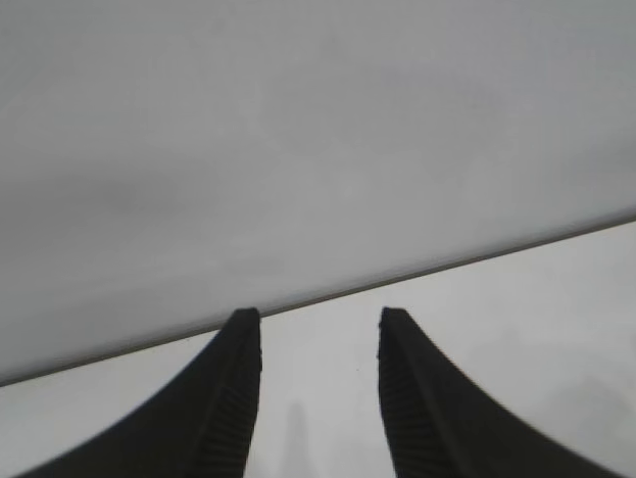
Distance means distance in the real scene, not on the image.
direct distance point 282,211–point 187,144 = 6.8 cm
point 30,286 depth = 24.7 cm
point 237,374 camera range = 9.3 cm
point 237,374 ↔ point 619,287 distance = 32.3 cm
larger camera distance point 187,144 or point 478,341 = point 478,341
